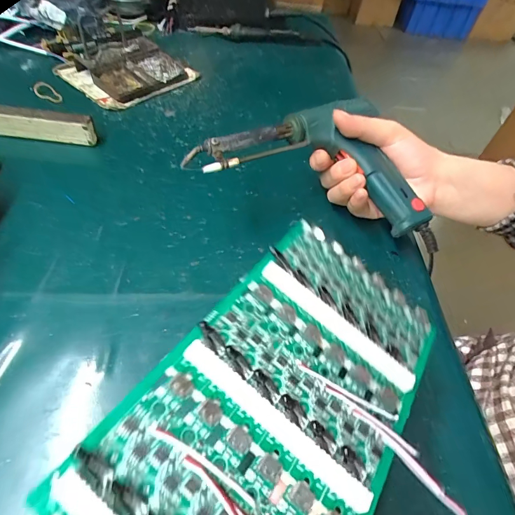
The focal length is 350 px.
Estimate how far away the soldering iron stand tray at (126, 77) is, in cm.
50.9
